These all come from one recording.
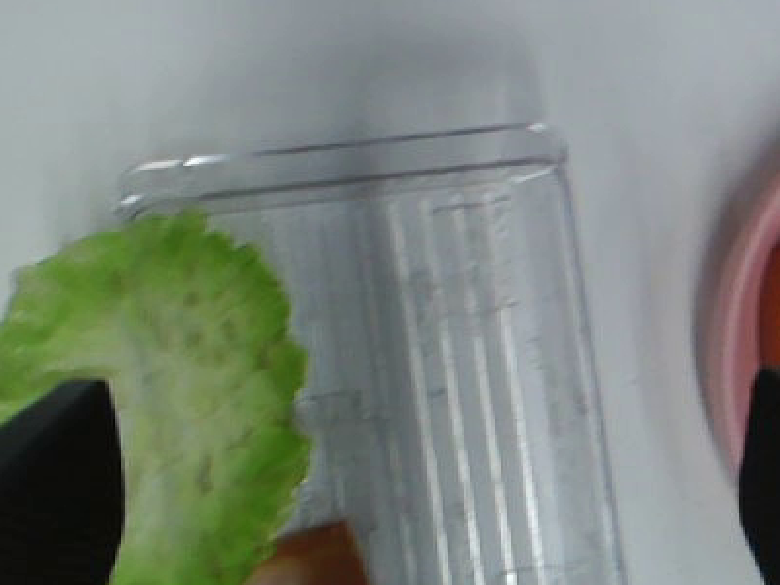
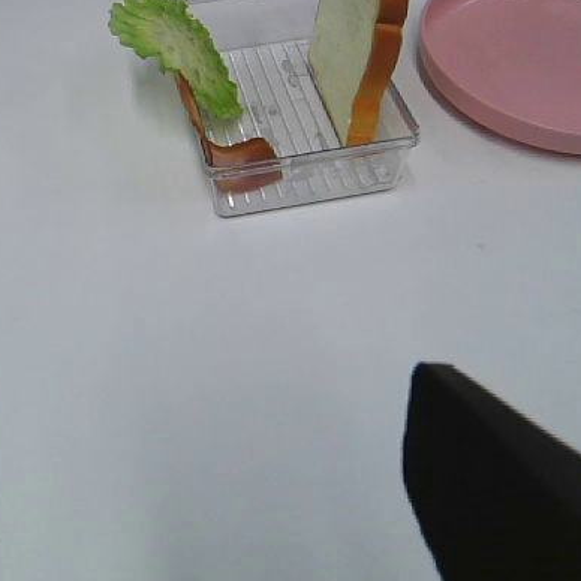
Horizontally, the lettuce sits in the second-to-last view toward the left.
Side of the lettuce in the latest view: left.
